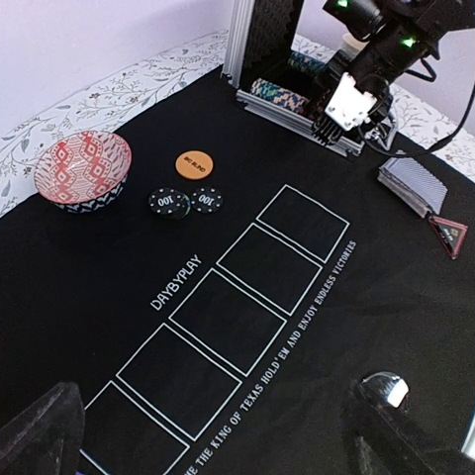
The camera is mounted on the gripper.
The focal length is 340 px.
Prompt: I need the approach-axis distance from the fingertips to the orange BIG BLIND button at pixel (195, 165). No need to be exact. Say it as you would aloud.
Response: Thirty-six centimetres

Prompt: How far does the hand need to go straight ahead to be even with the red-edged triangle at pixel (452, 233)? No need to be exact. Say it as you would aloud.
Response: Twenty-nine centimetres

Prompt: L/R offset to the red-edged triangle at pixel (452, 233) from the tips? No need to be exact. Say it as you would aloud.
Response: Thirty-three centimetres right

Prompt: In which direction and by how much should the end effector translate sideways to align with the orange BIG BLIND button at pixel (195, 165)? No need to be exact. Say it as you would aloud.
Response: Two centimetres left

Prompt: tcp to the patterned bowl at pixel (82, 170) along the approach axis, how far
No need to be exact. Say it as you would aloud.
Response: Thirty-four centimetres

